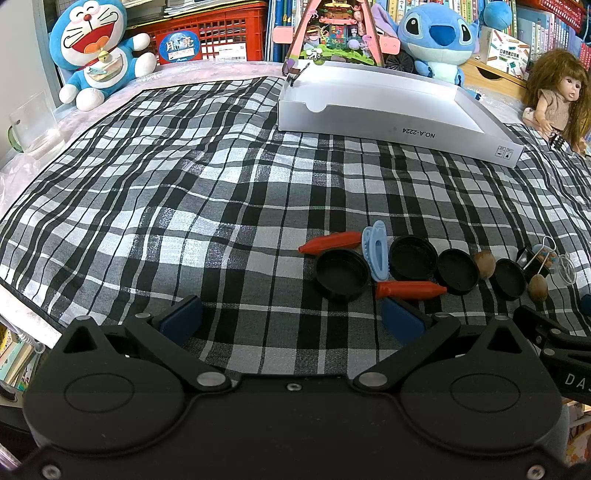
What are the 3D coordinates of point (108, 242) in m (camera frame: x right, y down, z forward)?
(-0.138, 0.007, 0.172)

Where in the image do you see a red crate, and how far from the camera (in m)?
(210, 33), 0.442 m

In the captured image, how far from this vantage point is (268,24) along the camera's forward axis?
17.14 inches

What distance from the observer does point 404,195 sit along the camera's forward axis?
21.0cm

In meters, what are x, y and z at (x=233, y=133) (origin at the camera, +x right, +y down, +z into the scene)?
(-0.060, -0.099, 0.259)

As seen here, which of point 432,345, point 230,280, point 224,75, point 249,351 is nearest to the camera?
point 432,345

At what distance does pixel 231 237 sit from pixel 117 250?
86 mm

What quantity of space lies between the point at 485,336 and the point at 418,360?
0.085 ft

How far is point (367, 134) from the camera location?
260 mm

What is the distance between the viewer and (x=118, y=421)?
3.8cm

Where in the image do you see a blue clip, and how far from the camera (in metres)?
(376, 249), 0.165 metres

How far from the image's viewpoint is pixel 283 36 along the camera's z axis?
40.5 cm

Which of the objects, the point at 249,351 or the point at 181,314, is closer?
the point at 181,314

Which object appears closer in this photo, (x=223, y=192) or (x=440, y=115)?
(x=223, y=192)

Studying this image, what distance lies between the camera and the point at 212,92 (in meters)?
0.364

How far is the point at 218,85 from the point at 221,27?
0.188 metres

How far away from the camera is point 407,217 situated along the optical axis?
0.195 m

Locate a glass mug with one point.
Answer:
(31,125)

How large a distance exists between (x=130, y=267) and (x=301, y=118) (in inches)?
7.99

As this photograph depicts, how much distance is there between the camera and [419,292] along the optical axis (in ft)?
0.481
